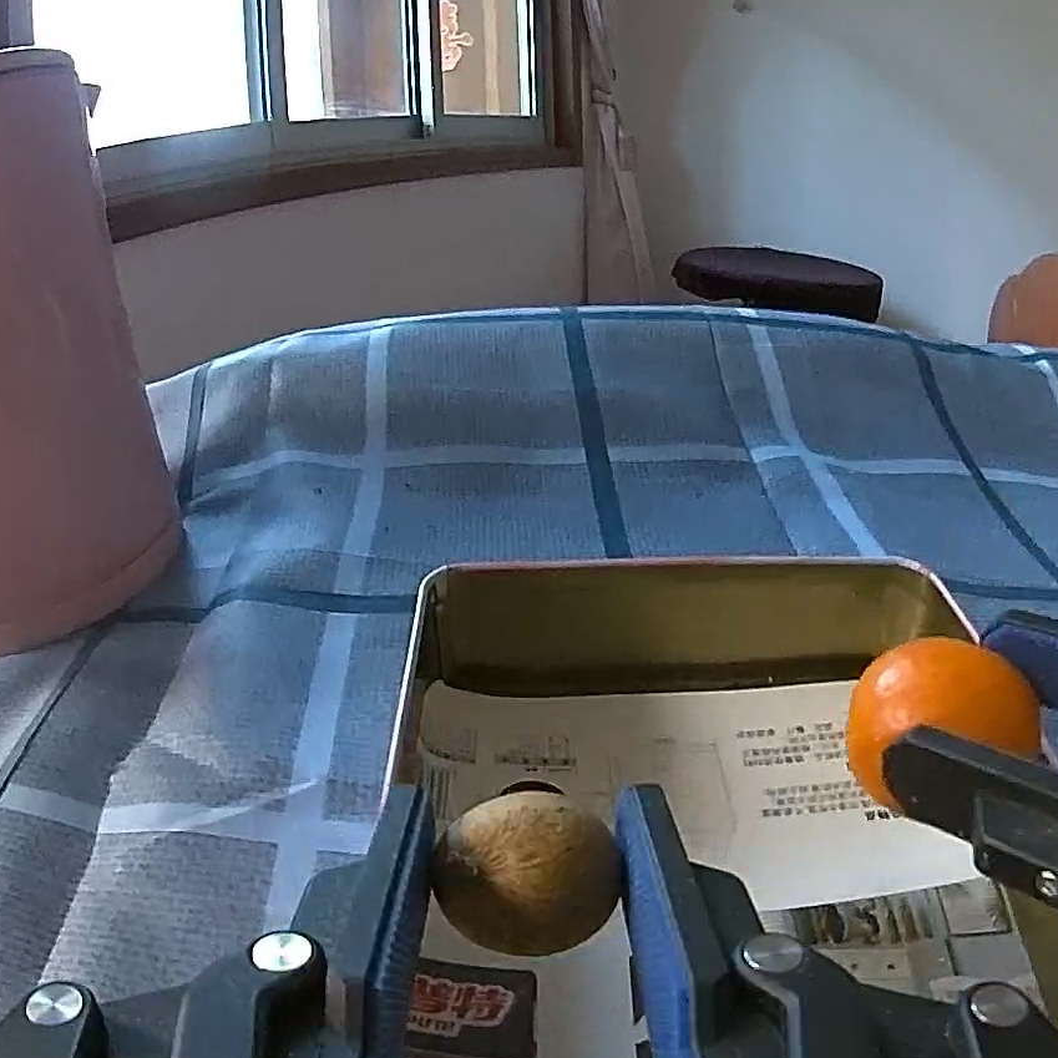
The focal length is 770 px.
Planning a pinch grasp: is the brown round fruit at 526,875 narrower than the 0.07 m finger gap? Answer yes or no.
Yes.
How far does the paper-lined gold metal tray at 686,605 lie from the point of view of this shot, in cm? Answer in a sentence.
The z-distance from the camera to the paper-lined gold metal tray at 686,605 is 21.9 cm.
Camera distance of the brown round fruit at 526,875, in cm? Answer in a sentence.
The camera sees the brown round fruit at 526,875 at a depth of 10.4 cm.
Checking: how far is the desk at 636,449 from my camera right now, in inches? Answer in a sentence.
In this image, the depth of the desk at 636,449 is roughly 13.9 in.
